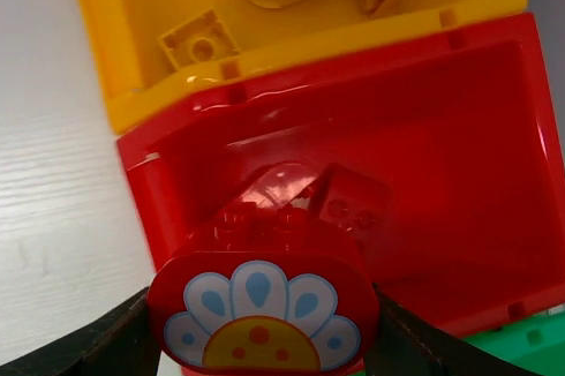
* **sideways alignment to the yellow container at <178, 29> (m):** left: 0.04
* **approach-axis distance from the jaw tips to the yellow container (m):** 0.13
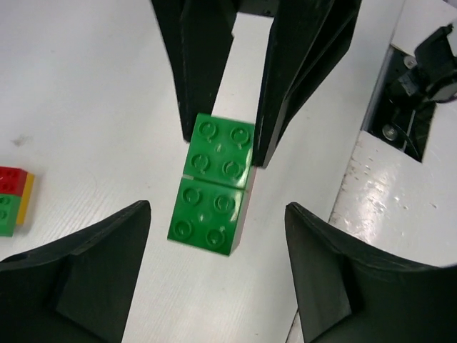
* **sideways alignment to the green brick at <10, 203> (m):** left: 0.24
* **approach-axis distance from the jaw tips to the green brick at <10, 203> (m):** 0.09
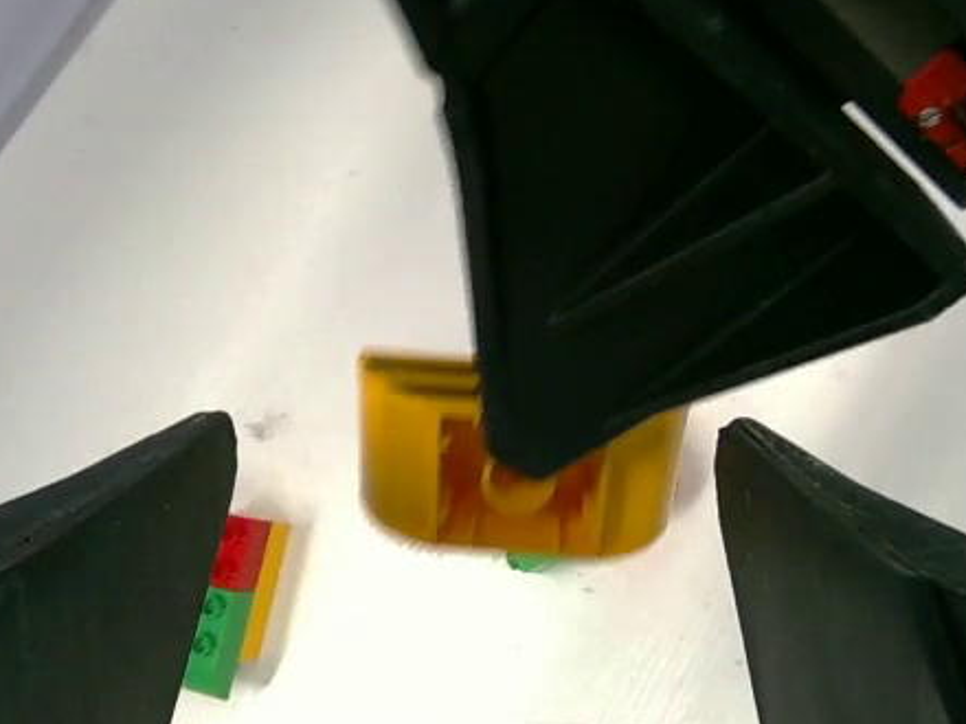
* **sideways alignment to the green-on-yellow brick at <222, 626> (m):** left: 0.11
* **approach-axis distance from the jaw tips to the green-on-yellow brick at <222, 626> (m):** 0.05
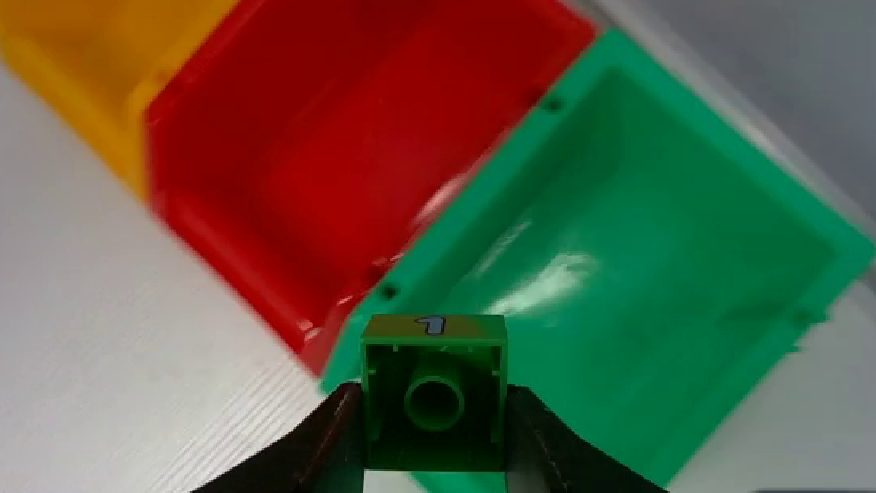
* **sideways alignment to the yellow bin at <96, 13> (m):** left: 0.18
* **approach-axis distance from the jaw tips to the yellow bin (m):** 0.25
